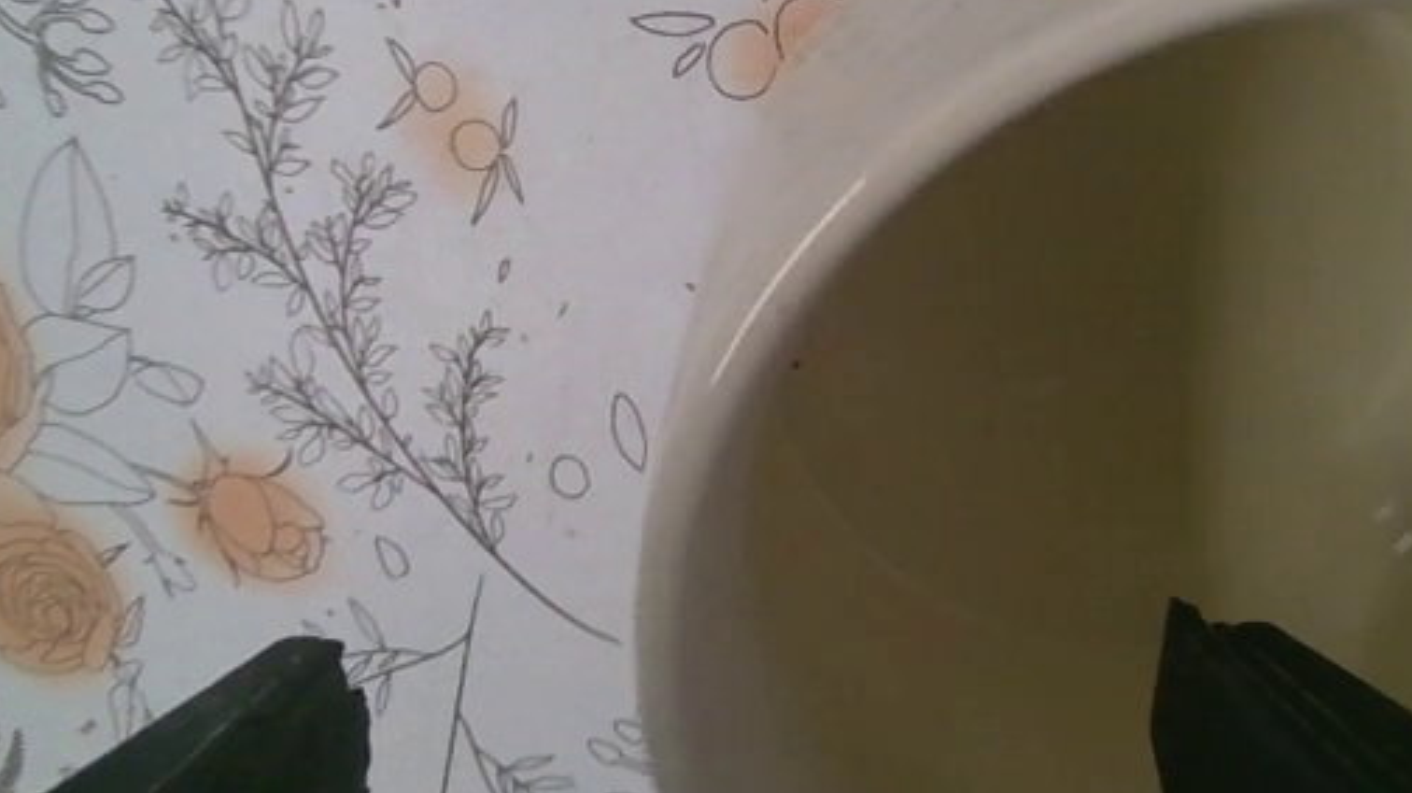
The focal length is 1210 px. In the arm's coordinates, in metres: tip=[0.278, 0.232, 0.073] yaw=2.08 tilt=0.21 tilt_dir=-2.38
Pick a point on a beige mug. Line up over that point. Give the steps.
Beige mug: at (1326, 273)
Where the gripper would land: (783, 699)
Error right in the image ≈ 0.063 m
Error up in the image ≈ 0.019 m
Image right, in the arm's axes = (cos(yaw), sin(yaw)) = (cos(2.08), sin(2.08)) = (-0.487, 0.873)
Image up, in the arm's axes = (-sin(yaw), cos(yaw)) = (-0.873, -0.487)
Move = error right · image right + error up · image up = 0.063 · (-0.487, 0.873) + 0.019 · (-0.873, -0.487) = (-0.047, 0.046) m
New position = tip + move = (0.278, 0.232) + (-0.047, 0.046) = (0.231, 0.278) m
Distance to move = √((-0.047)² + 0.046²) = 0.066 m
Lined up to begin with (within 0.02 m)? 0.066 ≥ 0.02, so no
